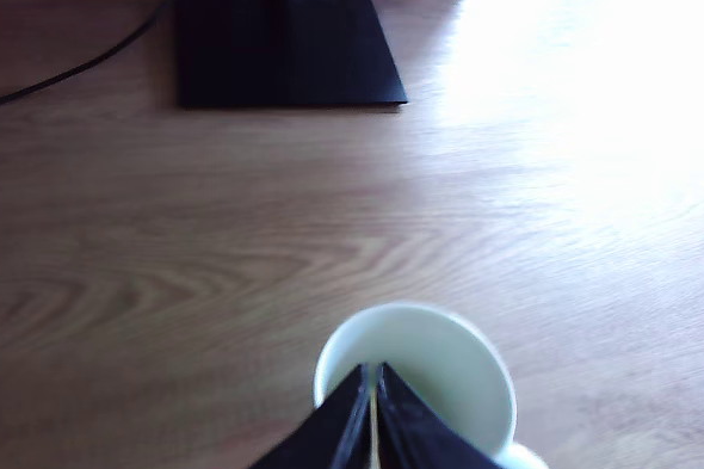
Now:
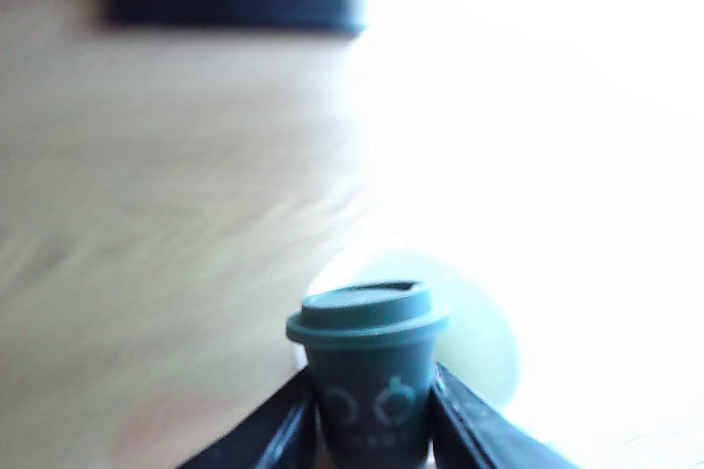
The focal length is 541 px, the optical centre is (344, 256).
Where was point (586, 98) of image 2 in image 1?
[662, 132]
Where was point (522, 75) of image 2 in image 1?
[597, 106]
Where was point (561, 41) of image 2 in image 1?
[645, 72]
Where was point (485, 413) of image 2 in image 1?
on the gripper
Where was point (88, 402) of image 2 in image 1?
[168, 364]
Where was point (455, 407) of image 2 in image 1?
on the gripper
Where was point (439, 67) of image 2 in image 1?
[513, 94]
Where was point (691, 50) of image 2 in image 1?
out of view
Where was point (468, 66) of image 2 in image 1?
[542, 94]
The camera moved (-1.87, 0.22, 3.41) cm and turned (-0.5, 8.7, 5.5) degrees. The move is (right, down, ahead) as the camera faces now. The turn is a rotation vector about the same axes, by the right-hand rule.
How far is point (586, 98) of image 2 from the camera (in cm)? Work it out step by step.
Same point in image 1: (662, 132)
Lens distortion: small
With the camera's turn undone = (662, 132) rotated by (0.5, -8.7, -5.5) degrees = (548, 112)
Disparity in x = 548 − 586 = -38 px
Pixels from centre = 548 − 344 = 204 px
Depth = (focal length × move right − pixels from centre × move ahead) ÷ disparity = (541 × (-1.87) − 204 × 3.41) ÷ (-38) = (-1011.67 − 695.64) ÷ (-38) = -1707.31 ÷ (-38) = 44.9 cm
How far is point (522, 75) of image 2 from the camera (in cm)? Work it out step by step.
Same point in image 1: (597, 106)
Lens distortion: small
With the camera's turn undone = (597, 106) rotated by (0.5, -8.7, -5.5) degrees = (489, 91)
Disparity in x = 489 − 522 = -33 px
Pixels from centre = 489 − 344 = 145 px
Depth = (focal length × move right − pixels from centre × move ahead) ÷ disparity = (541 × (-1.87) − 145 × 3.41) ÷ (-33) = (-1011.67 − 494.45) ÷ (-33) = -1506.12 ÷ (-33) = 45.6 cm
